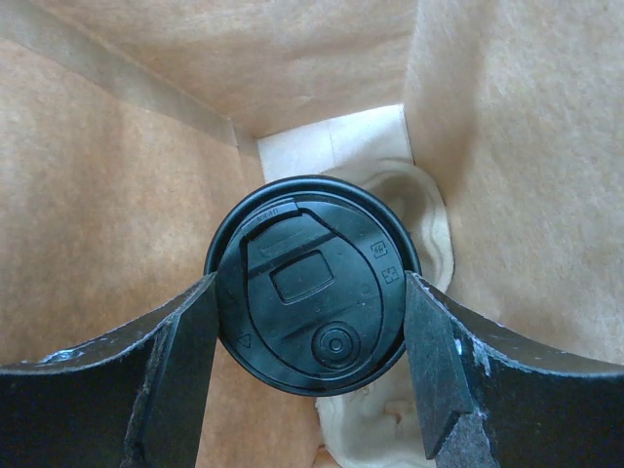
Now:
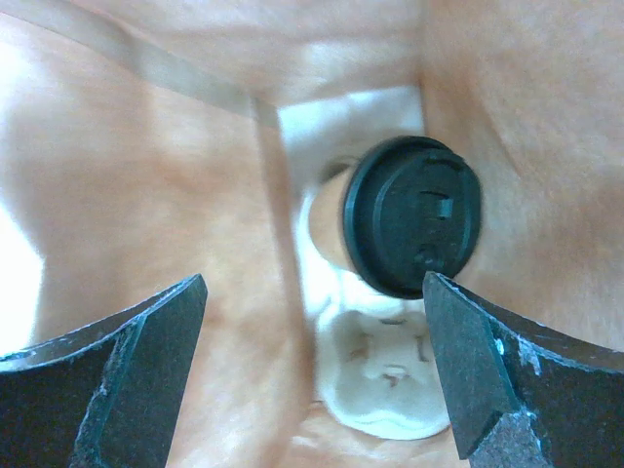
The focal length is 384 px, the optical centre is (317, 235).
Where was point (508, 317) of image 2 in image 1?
on the gripper
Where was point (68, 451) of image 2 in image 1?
on the gripper
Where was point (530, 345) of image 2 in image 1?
on the gripper
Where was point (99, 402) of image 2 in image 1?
on the gripper
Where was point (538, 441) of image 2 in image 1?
on the gripper
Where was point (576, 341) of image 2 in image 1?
on the gripper
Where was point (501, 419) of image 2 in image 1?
on the gripper
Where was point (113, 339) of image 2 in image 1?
on the gripper
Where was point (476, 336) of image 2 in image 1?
on the gripper
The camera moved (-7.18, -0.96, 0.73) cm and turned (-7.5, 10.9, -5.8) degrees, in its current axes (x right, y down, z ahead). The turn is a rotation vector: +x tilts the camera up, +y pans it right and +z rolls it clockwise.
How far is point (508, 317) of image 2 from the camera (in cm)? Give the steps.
Match in image 1: it moves with the camera, so can't triangulate
Depth ≈ 9.7 cm
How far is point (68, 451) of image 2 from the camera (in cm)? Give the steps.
Match in image 1: it moves with the camera, so can't triangulate
Depth ≈ 7.1 cm
